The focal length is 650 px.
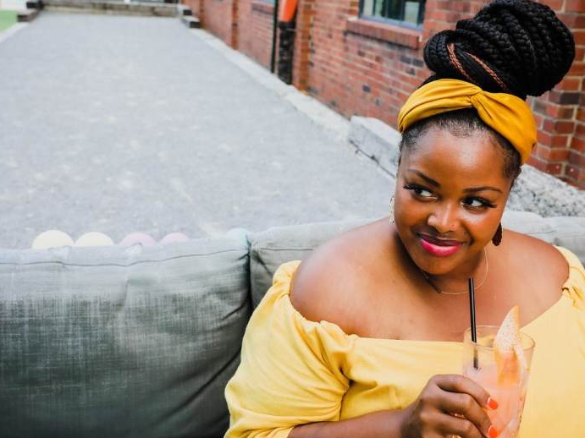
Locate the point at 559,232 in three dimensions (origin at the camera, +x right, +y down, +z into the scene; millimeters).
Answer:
(983, 49, 2399)

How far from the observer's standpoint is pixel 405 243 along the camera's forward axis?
1400 mm

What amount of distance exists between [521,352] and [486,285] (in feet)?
1.30

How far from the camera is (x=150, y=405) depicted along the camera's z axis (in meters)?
1.89

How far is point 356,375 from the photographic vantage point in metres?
1.29

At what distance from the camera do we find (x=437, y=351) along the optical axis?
134 cm

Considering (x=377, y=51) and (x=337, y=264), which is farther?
(x=377, y=51)

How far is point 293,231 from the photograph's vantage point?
6.71 ft

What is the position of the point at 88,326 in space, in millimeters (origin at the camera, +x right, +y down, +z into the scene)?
(-573, 303, 1809)

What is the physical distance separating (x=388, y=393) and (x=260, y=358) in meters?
0.27

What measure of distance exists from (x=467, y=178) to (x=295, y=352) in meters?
0.49

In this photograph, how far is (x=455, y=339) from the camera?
139cm

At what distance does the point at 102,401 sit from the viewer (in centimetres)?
184

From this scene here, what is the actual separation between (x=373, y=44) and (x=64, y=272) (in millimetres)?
5858

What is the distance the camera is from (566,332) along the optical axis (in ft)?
4.86

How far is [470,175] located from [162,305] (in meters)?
0.98

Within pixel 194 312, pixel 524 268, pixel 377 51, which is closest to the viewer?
pixel 524 268

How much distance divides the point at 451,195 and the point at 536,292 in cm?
42

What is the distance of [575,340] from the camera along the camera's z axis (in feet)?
4.84

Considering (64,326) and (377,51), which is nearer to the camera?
(64,326)

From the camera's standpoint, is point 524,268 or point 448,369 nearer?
point 448,369

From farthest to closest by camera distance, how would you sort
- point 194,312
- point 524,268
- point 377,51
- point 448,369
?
point 377,51 > point 194,312 > point 524,268 > point 448,369

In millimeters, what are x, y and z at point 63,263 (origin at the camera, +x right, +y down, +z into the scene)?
(-670, 130, 1886)
